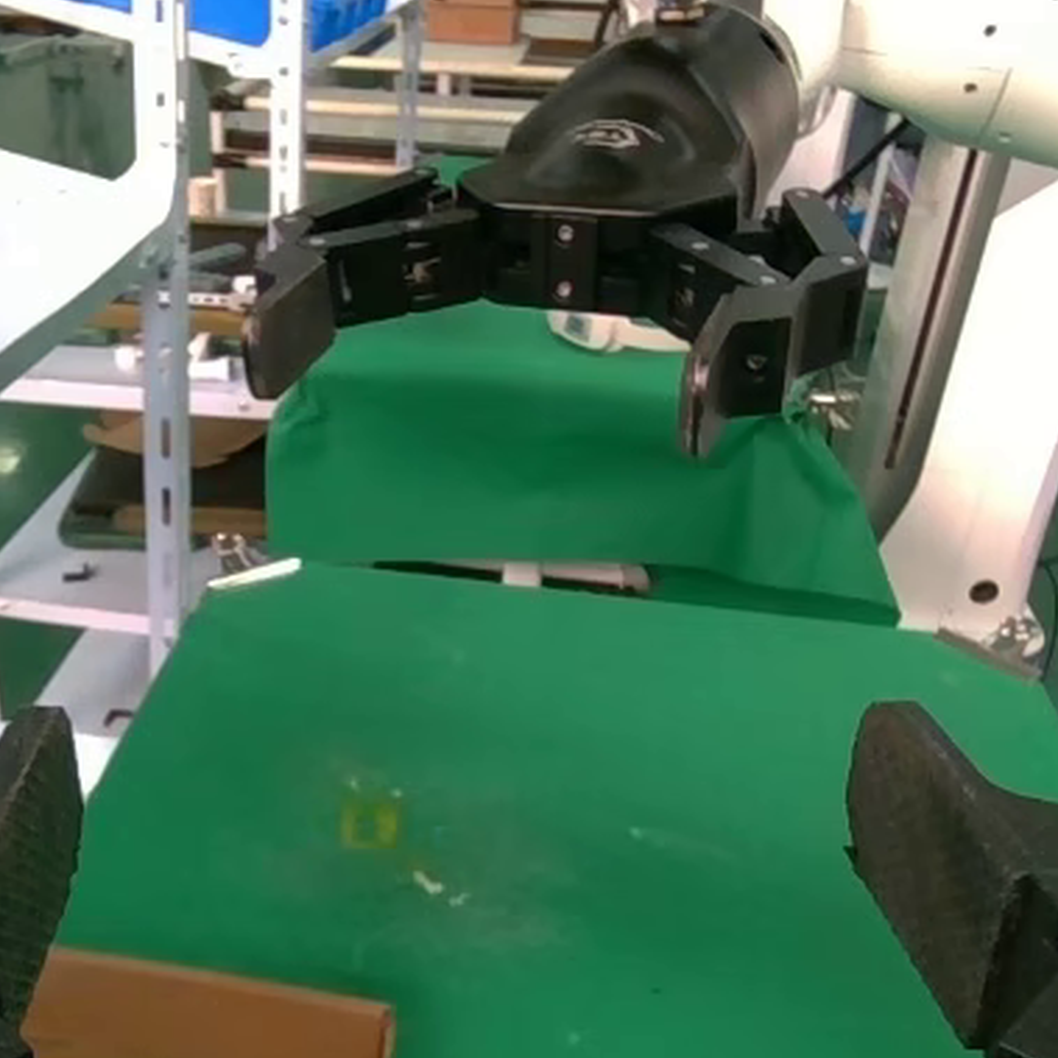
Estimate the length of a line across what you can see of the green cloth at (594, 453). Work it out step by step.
Actual size ≈ 62.8 cm
Edges: (278, 418), (846, 482)
Size in the image = √((846 − 278)² + (482 − 418)²) = 572 px
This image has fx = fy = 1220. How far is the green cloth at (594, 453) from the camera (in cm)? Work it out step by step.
Depth = focal length × actual size ÷ size in the image = 1220 × 62.8 ÷ 572 = 133.9 cm
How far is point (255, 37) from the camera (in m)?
1.255
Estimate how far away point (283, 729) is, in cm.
75.0
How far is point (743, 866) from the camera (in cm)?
66.8
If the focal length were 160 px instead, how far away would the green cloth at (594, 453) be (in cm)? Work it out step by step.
Depth = focal length × actual size ÷ size in the image = 160 × 62.8 ÷ 572 = 17.6 cm
